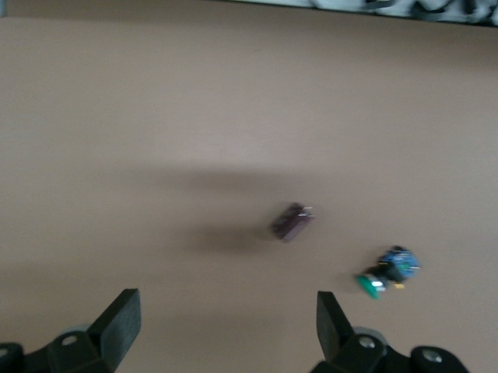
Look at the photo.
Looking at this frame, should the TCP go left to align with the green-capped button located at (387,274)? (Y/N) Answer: N
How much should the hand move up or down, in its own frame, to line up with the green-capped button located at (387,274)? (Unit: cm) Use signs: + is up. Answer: -8.9
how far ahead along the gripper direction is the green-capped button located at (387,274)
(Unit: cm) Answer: 23.9
